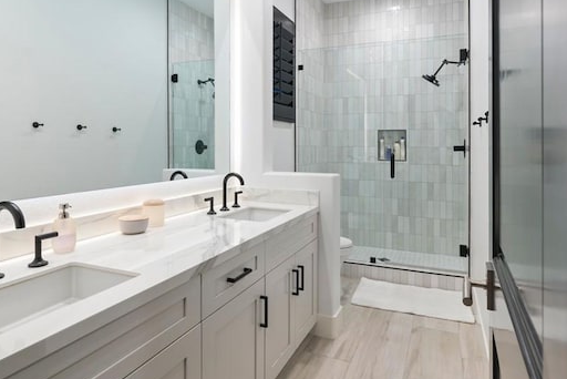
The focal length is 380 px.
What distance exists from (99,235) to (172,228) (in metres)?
0.31

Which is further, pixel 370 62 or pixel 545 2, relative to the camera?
pixel 370 62

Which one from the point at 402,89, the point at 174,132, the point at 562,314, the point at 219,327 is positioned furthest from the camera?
the point at 402,89

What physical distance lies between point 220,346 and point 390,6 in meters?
3.78

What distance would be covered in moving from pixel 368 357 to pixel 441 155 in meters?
2.18

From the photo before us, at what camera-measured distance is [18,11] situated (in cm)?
134

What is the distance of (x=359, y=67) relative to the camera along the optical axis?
3.83m

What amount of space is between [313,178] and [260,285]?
90 centimetres

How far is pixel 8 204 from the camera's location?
1061 mm

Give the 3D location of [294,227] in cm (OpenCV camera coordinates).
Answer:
(6, 20, 198)

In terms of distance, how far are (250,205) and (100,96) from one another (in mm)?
1042

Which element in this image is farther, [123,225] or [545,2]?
[123,225]

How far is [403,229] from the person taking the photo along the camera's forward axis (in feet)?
12.4

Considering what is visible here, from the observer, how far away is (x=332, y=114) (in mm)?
3991

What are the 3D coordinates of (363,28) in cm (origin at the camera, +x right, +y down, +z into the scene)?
(86, -172, 401)

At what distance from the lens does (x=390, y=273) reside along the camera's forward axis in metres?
3.34

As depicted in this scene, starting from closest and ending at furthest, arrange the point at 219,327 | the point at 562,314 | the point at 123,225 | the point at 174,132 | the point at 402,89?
the point at 562,314 < the point at 219,327 < the point at 123,225 < the point at 174,132 < the point at 402,89

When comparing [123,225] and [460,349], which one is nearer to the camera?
[123,225]

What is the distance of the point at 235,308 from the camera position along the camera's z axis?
4.67ft

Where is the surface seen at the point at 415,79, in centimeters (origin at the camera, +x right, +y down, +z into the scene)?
(129, -107, 363)

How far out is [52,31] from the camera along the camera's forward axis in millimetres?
1453

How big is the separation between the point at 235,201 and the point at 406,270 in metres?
1.79

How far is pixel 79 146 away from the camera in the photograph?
1.57m
